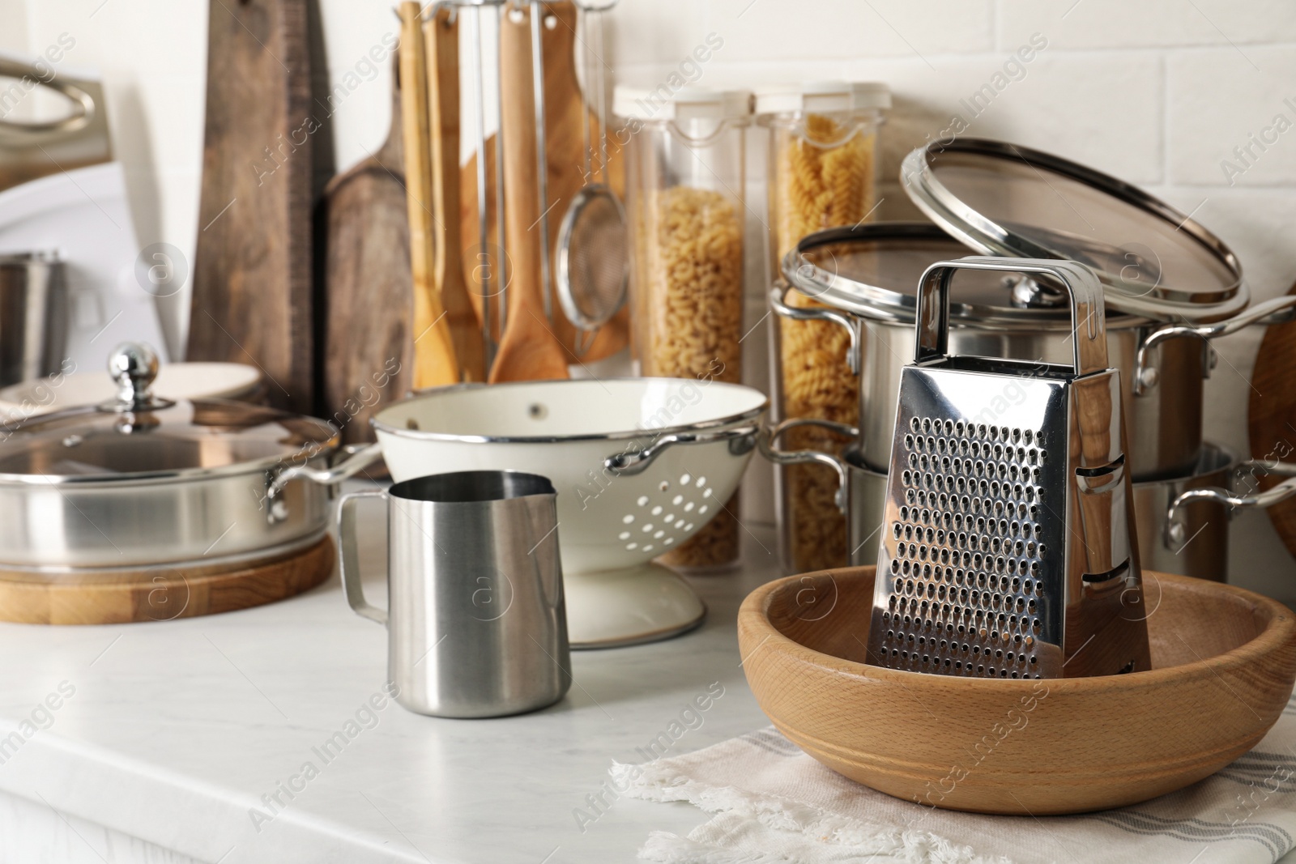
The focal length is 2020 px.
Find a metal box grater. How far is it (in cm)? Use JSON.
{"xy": [1008, 503], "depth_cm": 94.1}
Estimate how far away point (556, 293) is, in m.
1.477
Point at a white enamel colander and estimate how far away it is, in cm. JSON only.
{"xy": [595, 475], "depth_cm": 114.1}
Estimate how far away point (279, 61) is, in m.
1.630
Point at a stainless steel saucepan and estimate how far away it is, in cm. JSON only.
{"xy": [1157, 501], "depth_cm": 111.0}
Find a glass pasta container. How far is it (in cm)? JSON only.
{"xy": [814, 350], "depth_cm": 127.8}
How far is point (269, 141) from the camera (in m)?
1.651
